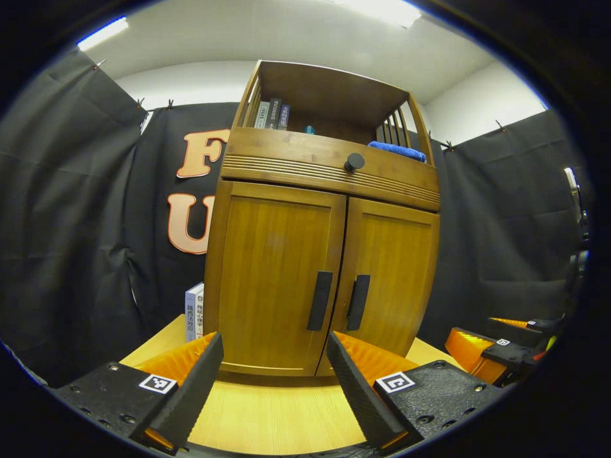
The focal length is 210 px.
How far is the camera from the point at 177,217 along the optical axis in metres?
0.926

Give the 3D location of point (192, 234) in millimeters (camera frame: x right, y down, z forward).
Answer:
(-571, 28, 940)

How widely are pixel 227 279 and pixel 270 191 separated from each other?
22.6cm

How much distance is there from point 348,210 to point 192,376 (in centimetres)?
42.3

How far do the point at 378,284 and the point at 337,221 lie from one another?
195mm

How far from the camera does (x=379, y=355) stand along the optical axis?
0.104m

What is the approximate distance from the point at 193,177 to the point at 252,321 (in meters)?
0.903

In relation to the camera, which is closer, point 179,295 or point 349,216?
point 349,216

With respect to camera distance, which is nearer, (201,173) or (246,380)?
(246,380)

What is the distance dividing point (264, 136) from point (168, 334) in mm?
817

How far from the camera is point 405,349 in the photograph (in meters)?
0.470

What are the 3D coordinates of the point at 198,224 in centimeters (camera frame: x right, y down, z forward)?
(-53.5, -2.8, 94.6)

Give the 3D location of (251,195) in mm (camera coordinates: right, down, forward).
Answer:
(-110, -79, 409)

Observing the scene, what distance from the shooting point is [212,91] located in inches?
39.52

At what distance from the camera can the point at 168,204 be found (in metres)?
0.921

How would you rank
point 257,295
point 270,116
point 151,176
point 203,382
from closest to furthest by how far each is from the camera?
point 203,382 < point 257,295 < point 270,116 < point 151,176

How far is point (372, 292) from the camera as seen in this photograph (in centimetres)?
44.9

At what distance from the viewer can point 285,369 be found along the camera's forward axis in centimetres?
40.8

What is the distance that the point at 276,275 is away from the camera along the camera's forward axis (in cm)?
41.3

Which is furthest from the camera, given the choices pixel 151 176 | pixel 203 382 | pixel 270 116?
pixel 151 176

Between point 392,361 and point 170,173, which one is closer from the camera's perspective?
point 392,361

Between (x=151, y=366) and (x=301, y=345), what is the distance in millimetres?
423

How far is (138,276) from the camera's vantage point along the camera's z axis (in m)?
0.821
